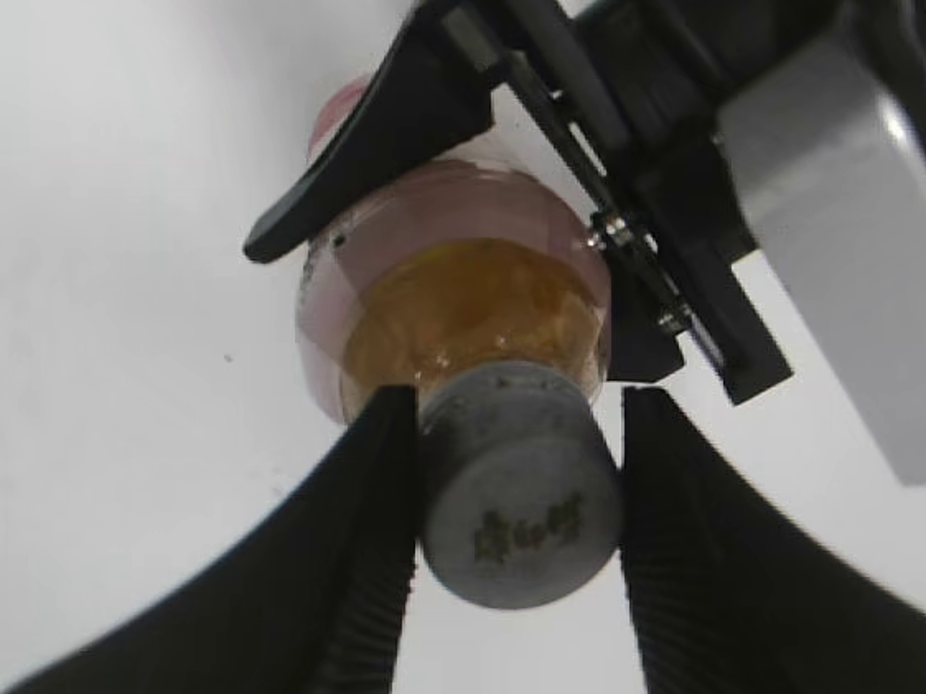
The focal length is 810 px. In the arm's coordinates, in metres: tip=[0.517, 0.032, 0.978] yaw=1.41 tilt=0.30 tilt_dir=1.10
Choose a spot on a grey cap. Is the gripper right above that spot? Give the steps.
Grey cap: at (519, 498)
Spot straight below the gripper: (523, 455)
Gap right in the picture ≈ -0.005 m
Gap up in the picture ≈ 0.006 m, ignoring height (the point only appears below the landing spot because of the viewpoint)
Picture right, in the arm's axes = (cos(yaw), sin(yaw)) = (cos(1.41), sin(1.41)) = (0.160, 0.987)
Picture up, in the arm's axes = (-sin(yaw), cos(yaw)) = (-0.987, 0.160)
Move = gap right × picture right + gap up × picture up = -0.005 × (0.160, 0.987) + 0.006 × (-0.987, 0.160) = (-0.007, -0.004) m
Goal = tip + move = (0.517, 0.032) + (-0.007, -0.004) = (0.510, 0.028) m
Length of the move = √((-0.007)² + (-0.004)²) = 0.008 m
Lined up (within 0.02 m)? 0.008 < 0.02, so yes
